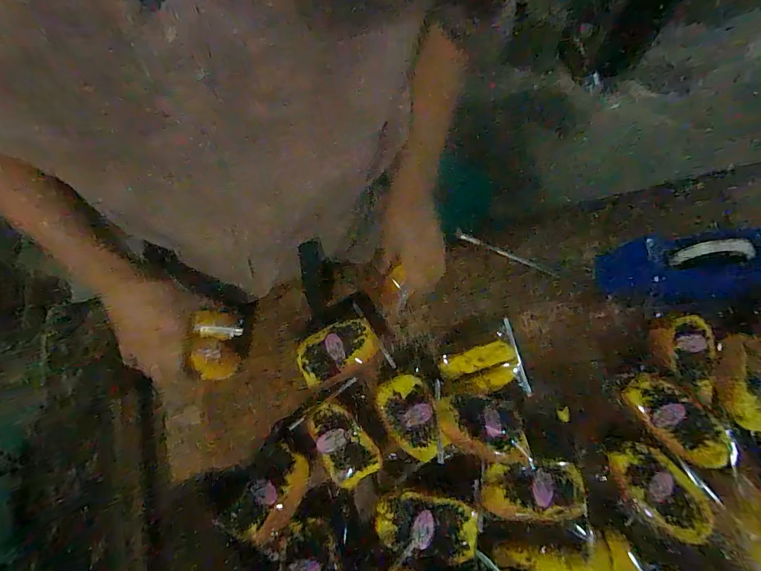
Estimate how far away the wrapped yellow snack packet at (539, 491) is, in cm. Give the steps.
Endpoints: (479, 495), (585, 489)
Actual size: about 12.7 cm
Size in the image = sqrt((585 - 479)^2 + (495 - 489)^2) = 106 px
Focal length: about 380 px
Distance from the camera = focal length * actual size / size in the image = 380 * 12.7 / 106 = 45.5 cm
